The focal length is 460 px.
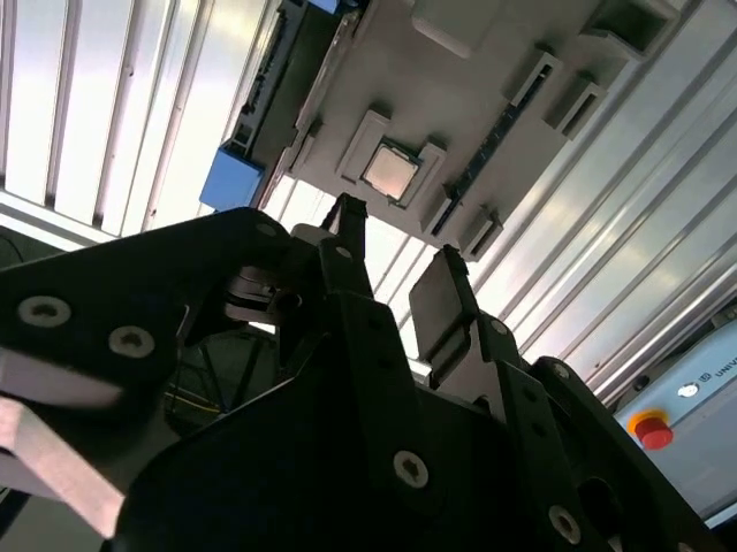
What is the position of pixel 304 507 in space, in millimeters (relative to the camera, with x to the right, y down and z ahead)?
(-9, 32, 63)

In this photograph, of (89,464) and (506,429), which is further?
(506,429)

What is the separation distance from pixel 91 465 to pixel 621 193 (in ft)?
1.264

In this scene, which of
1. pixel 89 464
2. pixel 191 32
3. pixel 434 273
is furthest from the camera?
pixel 191 32

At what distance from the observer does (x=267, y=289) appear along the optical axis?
110 millimetres

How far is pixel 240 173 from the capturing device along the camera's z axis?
190 millimetres

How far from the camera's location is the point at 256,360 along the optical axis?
4.866 feet

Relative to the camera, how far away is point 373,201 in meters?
0.357

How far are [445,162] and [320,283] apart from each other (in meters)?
0.253

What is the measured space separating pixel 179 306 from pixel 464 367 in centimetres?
7.1

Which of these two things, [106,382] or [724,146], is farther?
[724,146]

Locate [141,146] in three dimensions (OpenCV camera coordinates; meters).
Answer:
(-0.175, -0.098, 0.351)

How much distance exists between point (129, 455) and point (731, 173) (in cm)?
42.6

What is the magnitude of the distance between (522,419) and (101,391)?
7.2cm

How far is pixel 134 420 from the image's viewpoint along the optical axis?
0.223ft

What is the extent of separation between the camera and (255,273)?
106 mm

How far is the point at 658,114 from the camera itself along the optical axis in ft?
1.053

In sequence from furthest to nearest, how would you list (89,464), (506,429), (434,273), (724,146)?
(724,146), (434,273), (506,429), (89,464)

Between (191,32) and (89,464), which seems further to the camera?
(191,32)

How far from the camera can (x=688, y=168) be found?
0.340 meters

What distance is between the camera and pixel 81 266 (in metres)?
0.077

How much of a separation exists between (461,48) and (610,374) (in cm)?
39.0

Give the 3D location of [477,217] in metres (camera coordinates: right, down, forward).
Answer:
(0.086, -0.043, 0.355)
